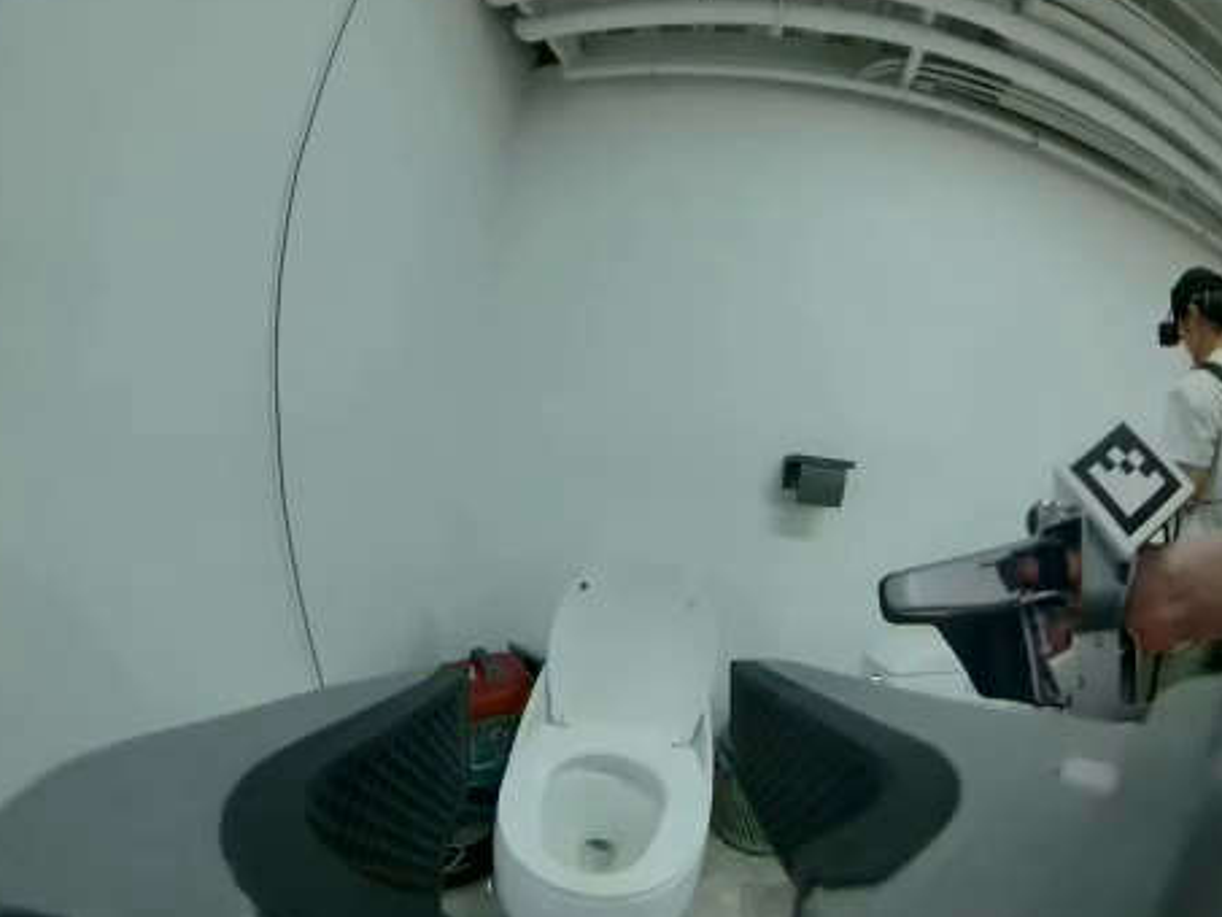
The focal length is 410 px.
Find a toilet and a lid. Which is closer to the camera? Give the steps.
Toilet: pixel (602, 796), depth ≈ 77.5 cm
Lid: pixel (635, 629), depth ≈ 90.4 cm
Comparison: 77.5 < 90.4
Closer to the camera: toilet
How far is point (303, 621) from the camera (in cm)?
72.9
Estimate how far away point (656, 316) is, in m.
1.25
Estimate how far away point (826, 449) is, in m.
1.15
